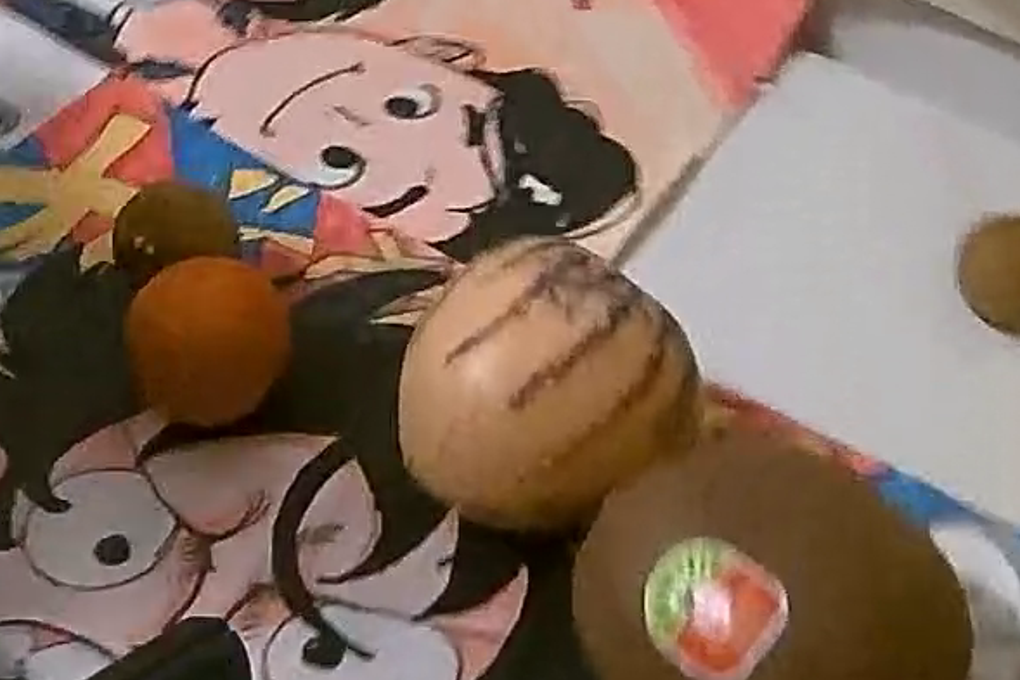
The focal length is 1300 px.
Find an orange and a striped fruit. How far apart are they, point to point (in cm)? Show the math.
Orange: pixel (205, 333), depth ≈ 23.6 cm
Striped fruit: pixel (551, 379), depth ≈ 21.8 cm
Offset across the image ≈ 6.9 cm
Depth offset = 23.6 − 21.8 = 1.8 cm
Distance = √(offset across the image² + depth offset²) = √(6.9² + 1.8²) = 7.1 cm
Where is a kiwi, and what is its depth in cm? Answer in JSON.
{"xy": [773, 622], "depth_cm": 18.7}
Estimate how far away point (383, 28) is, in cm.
36.4
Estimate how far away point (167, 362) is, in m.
0.236
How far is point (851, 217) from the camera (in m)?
0.341
